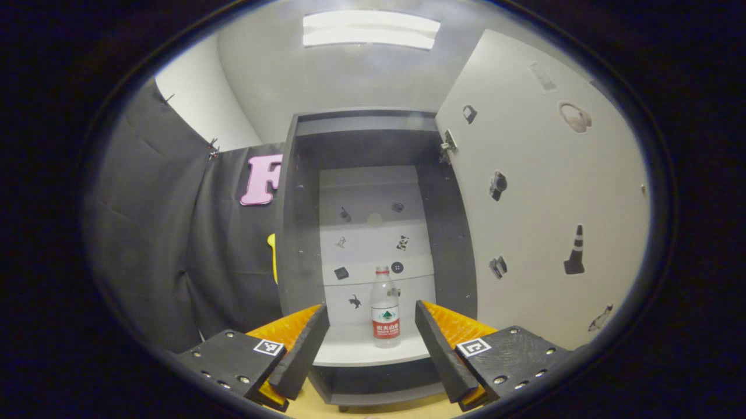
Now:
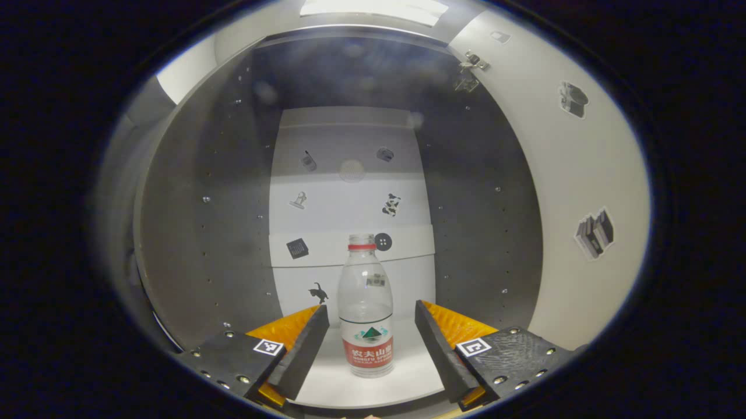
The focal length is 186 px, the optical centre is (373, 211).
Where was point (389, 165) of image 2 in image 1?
[400, 215]
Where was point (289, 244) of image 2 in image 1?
[335, 271]
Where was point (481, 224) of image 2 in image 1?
[455, 256]
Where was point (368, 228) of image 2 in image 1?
[387, 259]
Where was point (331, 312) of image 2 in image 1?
[363, 315]
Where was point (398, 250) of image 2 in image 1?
[408, 272]
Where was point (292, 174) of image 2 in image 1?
[334, 224]
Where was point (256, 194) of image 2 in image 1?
[311, 238]
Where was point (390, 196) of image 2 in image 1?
[402, 237]
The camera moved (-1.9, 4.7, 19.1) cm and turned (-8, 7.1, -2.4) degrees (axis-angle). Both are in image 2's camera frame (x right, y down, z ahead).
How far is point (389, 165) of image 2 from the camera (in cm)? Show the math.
In image 1: (400, 215)
Lens distortion: too large to triangulate
Depth by eye ≈ 39.6 cm
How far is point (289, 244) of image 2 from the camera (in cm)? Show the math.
In image 1: (335, 271)
Lens distortion: too large to triangulate
Depth by eye ≈ 32.4 cm
